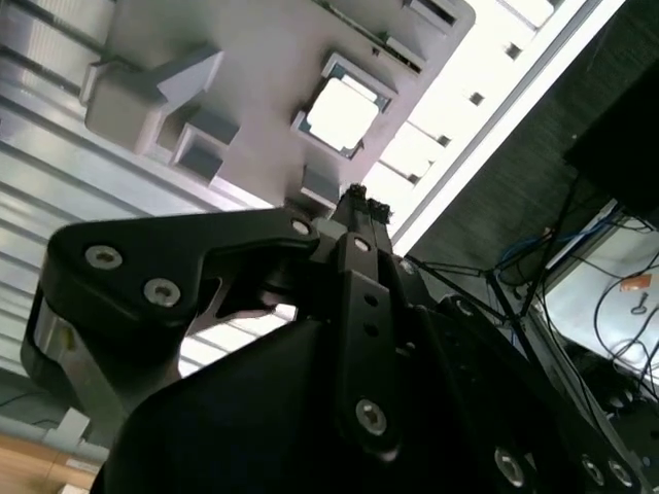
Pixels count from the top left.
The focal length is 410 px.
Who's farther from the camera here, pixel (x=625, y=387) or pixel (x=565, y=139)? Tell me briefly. Comparing pixel (x=625, y=387) with pixel (x=565, y=139), the object at greater depth is pixel (x=625, y=387).
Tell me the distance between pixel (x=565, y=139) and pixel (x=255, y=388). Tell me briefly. The Euclidean distance from pixel (x=565, y=139) to pixel (x=255, y=388) measures 135.1 centimetres.
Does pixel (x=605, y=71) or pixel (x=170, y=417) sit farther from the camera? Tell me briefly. Of pixel (x=605, y=71) and pixel (x=170, y=417), the one sitting further away is pixel (x=605, y=71).
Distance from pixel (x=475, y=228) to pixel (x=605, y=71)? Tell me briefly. Between pixel (x=605, y=71) and pixel (x=475, y=228), the distance is 55.4 centimetres.
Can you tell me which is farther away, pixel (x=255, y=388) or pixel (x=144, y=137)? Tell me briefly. From the camera's viewpoint, the farther of pixel (x=255, y=388) and pixel (x=144, y=137) is pixel (x=144, y=137).
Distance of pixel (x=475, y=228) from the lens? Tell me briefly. Looking through the camera, pixel (x=475, y=228) is about 135.1 centimetres away.
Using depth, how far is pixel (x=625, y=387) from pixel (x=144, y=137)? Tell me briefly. From pixel (x=625, y=387) to pixel (x=144, y=137) it is 202.9 centimetres.
